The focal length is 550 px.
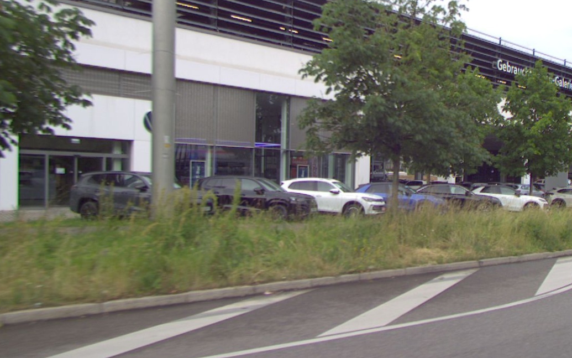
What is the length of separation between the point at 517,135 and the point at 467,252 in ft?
78.7

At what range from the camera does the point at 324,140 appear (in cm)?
1552

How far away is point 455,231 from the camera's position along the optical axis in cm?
1265

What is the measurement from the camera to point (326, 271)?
937cm

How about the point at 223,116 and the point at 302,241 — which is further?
the point at 223,116

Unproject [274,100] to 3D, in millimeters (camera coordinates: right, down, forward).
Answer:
(-674, -5095, 37568)

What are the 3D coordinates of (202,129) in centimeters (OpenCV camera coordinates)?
(-409, -238, 2838)

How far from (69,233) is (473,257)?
795 centimetres

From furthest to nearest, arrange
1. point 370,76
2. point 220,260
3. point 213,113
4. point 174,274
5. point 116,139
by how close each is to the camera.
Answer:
point 213,113 > point 116,139 > point 370,76 > point 220,260 > point 174,274

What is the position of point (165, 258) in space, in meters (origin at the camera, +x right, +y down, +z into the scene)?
(-1.74, 1.13, 8.35)

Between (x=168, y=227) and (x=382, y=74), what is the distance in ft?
16.7

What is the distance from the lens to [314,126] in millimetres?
14267

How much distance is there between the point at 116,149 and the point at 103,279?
19506mm

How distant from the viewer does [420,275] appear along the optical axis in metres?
9.90

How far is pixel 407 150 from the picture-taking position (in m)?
14.2

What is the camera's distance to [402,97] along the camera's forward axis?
11751 millimetres

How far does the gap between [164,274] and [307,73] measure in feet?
20.5

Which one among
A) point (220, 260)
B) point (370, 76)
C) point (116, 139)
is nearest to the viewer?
point (220, 260)

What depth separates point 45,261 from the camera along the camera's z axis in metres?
8.36

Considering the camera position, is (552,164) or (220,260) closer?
(220,260)

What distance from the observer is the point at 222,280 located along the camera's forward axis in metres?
8.37

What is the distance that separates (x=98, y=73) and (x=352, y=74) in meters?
16.3

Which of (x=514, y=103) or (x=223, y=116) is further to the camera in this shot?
(x=514, y=103)
